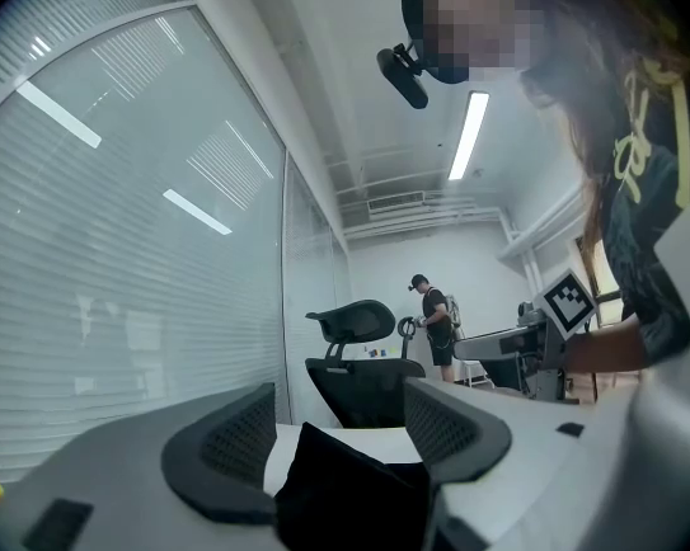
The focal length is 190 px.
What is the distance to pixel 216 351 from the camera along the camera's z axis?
465 millimetres

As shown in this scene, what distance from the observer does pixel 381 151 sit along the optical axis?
2.385 metres

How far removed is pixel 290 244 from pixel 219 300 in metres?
0.641

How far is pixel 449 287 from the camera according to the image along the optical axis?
2.882 m

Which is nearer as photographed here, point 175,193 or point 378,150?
point 175,193

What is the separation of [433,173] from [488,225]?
152.8 cm

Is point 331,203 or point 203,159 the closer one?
point 203,159

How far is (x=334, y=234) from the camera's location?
96.33 inches

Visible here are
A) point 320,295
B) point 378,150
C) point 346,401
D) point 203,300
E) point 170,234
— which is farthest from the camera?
point 378,150

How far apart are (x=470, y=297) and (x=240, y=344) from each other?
10.606 ft

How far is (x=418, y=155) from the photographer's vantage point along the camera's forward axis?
2425mm

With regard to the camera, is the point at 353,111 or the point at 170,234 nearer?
the point at 170,234

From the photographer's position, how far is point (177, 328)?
14.17 inches

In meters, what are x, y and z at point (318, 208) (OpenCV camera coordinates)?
(-0.271, -0.694, 1.919)

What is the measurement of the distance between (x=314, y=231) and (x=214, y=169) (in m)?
1.115

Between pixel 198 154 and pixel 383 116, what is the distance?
7.418 feet

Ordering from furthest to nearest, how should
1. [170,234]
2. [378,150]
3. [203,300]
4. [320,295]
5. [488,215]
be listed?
[488,215]
[378,150]
[320,295]
[203,300]
[170,234]

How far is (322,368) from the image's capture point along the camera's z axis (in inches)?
26.53

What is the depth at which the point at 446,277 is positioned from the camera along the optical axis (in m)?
2.939

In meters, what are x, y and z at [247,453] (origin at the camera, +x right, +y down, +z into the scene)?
(-0.037, 0.068, 0.051)

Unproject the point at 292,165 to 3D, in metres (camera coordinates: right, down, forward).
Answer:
(-0.391, -0.850, 1.335)

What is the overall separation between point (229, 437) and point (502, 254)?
150.57 inches

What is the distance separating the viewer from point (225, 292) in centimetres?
55.0
